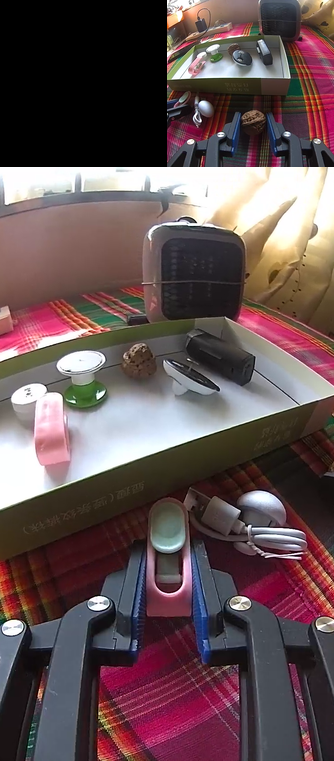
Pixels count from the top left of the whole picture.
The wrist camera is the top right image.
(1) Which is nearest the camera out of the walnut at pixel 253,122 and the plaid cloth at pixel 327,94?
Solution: walnut
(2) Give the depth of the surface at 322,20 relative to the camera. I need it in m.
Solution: 0.326
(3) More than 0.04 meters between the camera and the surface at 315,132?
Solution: Yes
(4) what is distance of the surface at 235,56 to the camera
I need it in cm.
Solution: 19.1
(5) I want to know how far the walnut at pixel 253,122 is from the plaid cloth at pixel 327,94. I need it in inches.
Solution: 5.1
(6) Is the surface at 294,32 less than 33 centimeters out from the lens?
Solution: Yes
